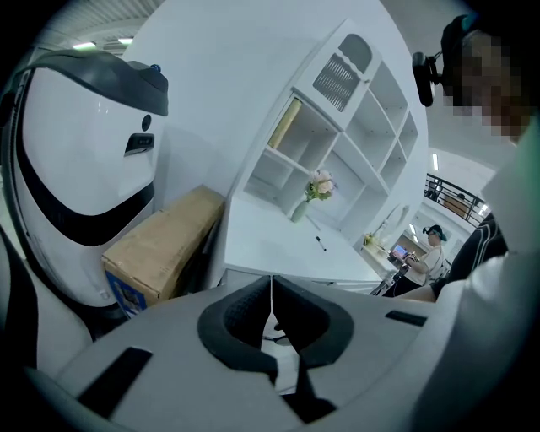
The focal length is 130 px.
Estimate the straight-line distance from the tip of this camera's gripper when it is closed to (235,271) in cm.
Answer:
18.6

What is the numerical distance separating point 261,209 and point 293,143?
0.468 meters

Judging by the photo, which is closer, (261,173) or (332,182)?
(332,182)

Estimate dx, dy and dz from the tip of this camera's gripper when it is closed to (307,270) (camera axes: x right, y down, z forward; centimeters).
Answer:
(10.2, 11.3, 25.0)

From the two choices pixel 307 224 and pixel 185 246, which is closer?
pixel 185 246

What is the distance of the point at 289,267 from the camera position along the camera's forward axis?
0.329 m

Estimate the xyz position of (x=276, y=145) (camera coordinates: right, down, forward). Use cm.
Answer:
(2.2, -29.2, 48.9)

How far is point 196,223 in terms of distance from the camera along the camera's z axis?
40.3 cm

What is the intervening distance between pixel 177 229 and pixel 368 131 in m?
1.319

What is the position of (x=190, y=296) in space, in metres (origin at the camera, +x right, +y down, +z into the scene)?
(-0.051, 0.051, 0.065)

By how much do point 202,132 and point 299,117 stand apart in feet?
1.755

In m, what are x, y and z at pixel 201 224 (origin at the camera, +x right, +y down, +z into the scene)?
(-0.243, 0.032, 0.411)

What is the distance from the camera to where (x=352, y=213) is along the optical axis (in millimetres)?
1076

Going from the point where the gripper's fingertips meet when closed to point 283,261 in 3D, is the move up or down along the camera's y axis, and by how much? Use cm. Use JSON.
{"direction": "down", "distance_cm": 7.5}

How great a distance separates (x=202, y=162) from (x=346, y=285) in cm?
96.6

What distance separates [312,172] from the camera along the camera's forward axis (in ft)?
1.807

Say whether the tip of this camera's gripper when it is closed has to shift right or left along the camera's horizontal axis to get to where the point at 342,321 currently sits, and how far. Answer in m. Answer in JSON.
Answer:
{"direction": "right", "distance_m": 0.026}

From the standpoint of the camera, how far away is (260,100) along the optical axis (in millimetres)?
564

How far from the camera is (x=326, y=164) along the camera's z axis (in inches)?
32.98

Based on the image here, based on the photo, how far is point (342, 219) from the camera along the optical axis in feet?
3.767

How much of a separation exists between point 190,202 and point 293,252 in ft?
1.491

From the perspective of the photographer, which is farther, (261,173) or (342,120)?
(261,173)

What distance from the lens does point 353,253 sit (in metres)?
0.812

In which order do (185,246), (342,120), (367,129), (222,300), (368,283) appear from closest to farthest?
1. (222,300)
2. (185,246)
3. (342,120)
4. (368,283)
5. (367,129)

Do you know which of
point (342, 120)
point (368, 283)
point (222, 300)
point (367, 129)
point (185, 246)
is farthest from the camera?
point (367, 129)

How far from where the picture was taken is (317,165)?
1.884 feet

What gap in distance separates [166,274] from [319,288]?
0.977ft
